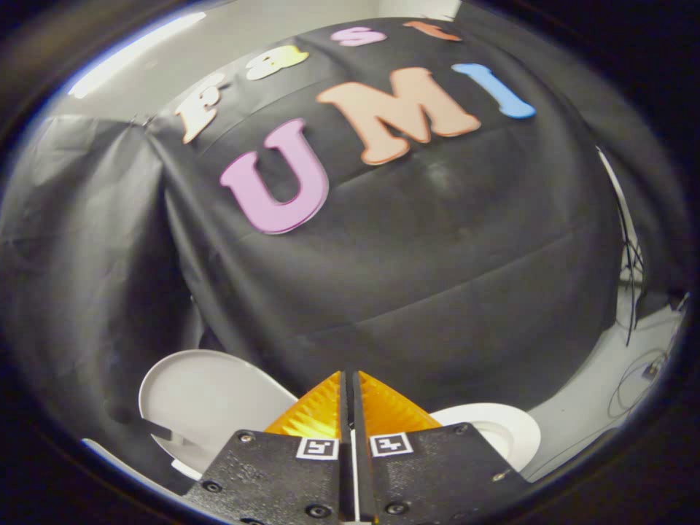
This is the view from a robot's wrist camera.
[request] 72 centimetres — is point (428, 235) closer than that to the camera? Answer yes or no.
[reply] Yes.
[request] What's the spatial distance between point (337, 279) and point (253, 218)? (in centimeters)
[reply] 30.0 centimetres.
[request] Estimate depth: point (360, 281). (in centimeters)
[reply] 55.6 centimetres.
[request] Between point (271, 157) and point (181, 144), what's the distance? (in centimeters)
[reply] 43.7 centimetres.
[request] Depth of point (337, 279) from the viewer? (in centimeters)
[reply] 56.7 centimetres.
